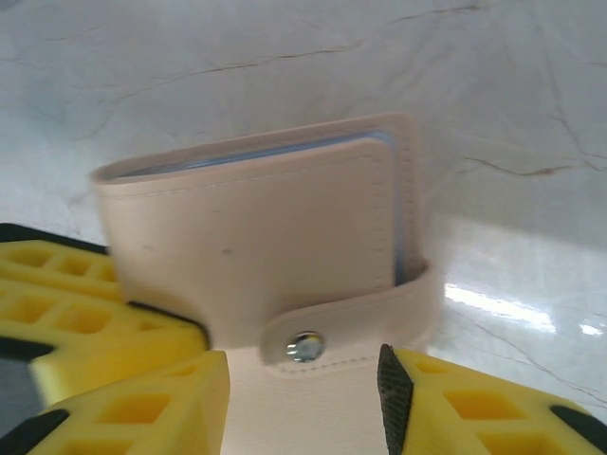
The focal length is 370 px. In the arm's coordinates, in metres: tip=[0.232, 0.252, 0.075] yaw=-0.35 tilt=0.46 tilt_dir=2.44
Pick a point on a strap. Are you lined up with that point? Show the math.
Strap: at (379, 308)
Where the gripper would land: (315, 354)
Error right in the picture ≈ 0.014 m
Error up in the picture ≈ 0.012 m
Picture right, in the arm's axes = (cos(yaw), sin(yaw)) = (cos(-0.35), sin(-0.35)) = (0.939, -0.343)
Picture up, in the arm's axes = (-sin(yaw), cos(yaw)) = (0.343, 0.939)
Move = error right * picture right + error up * picture up = 0.014 * (0.939, -0.343) + 0.012 * (0.343, 0.939) = (0.017, 0.006) m
New position = tip + move = (0.232, 0.252) + (0.017, 0.006) = (0.249, 0.258) m
Distance to move = sqrt(0.017^2 + 0.006^2) = 0.018 m
Lined up (within 0.02 m)? 0.018 < 0.02, so yes
